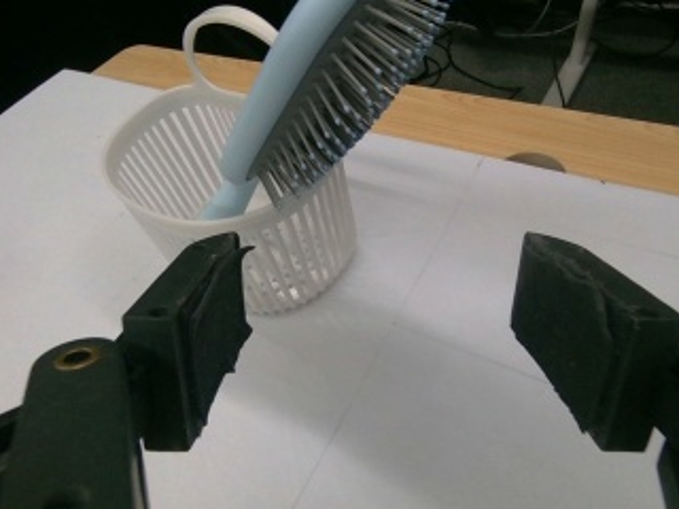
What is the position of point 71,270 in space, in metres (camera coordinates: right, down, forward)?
(-0.195, 0.012, 0.336)

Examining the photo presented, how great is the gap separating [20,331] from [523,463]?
31.6 centimetres

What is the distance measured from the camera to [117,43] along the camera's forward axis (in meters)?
1.249

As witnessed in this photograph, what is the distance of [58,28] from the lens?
107.4cm

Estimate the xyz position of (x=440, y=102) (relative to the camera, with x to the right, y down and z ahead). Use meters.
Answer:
(0.091, -0.136, 0.413)

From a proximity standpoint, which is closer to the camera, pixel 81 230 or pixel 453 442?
pixel 453 442

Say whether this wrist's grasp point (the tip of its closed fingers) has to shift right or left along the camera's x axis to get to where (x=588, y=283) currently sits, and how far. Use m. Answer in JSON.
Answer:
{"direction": "right", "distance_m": 0.033}

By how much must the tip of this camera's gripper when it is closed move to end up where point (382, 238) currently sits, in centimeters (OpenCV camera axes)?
(1.9, -1.7, 19.0)

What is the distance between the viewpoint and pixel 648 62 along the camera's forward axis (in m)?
1.458

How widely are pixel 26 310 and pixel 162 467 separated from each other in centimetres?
16.8

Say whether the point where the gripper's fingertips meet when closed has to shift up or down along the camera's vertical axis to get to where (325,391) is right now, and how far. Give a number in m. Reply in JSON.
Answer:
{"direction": "down", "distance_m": 0.066}

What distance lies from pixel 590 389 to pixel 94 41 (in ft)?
4.615

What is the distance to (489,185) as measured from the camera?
0.315 m

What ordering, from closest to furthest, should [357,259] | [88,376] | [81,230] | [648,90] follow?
[88,376] < [357,259] < [81,230] < [648,90]

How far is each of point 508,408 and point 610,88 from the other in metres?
1.525

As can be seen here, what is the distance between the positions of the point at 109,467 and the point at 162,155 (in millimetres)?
276

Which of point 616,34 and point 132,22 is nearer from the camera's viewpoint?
point 132,22

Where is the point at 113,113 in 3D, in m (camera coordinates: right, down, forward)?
(-0.230, -0.144, 0.468)

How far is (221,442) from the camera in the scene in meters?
0.237

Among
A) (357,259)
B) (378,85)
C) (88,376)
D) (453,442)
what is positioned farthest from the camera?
(357,259)

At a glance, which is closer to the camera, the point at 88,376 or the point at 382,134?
the point at 88,376

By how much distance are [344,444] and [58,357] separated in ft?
0.596

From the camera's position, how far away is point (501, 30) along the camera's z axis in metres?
1.715

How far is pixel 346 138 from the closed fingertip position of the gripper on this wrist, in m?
0.079

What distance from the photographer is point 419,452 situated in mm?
217

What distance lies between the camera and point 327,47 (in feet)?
0.466

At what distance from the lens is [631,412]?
73 mm
